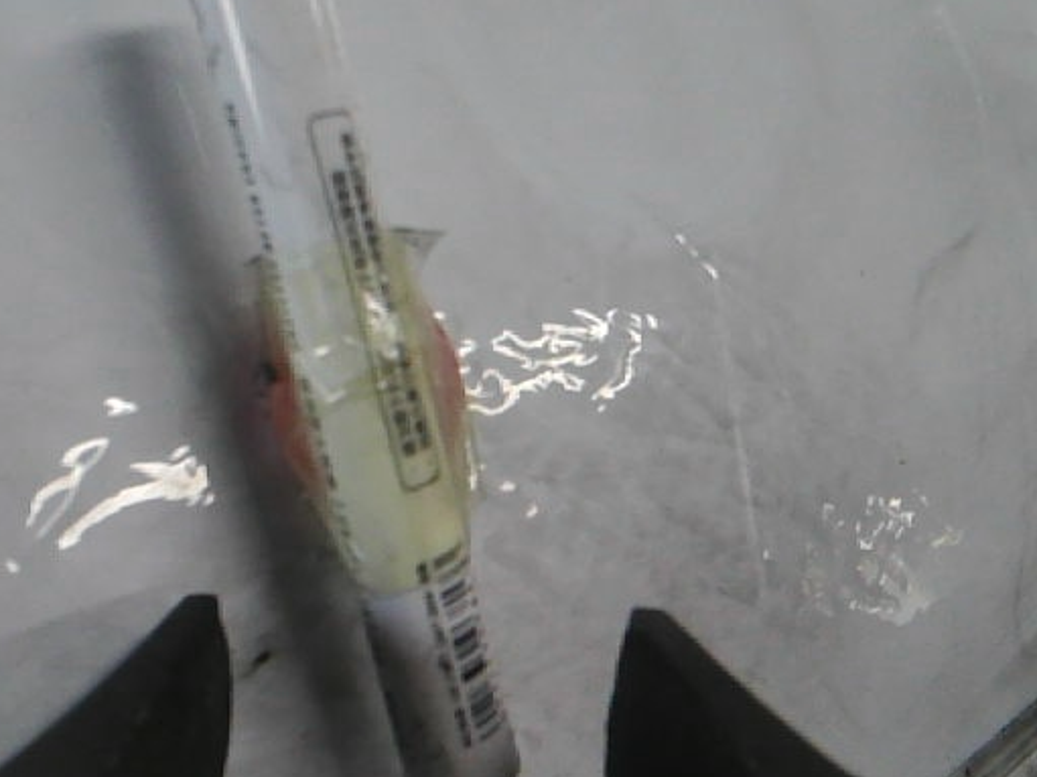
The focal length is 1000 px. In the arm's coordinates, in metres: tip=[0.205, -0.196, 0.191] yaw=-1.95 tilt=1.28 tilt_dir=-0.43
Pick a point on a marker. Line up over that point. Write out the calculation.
Marker: at (362, 414)
Going straight down, the gripper lands at: (419, 676)
Gap right in the picture ≈ -0.013 m
Gap up in the picture ≈ 0.013 m
Picture right, in the arm's axes = (cos(yaw), sin(yaw)) = (cos(-1.95), sin(-1.95)) = (-0.370, -0.929)
Picture up, in the arm's axes = (-sin(yaw), cos(yaw)) = (0.929, -0.370)
Move = gap right × picture right + gap up × picture up = -0.013 × (-0.370, -0.929) + 0.013 × (0.929, -0.370) = (0.017, 0.007) m
Target = tip + move = (0.205, -0.196) + (0.017, 0.007) = (0.222, -0.189) m
Distance to move = √(0.017² + 0.007²) = 0.018 m
Lined up before moving (within 0.02 m)? 0.018 < 0.02, so yes
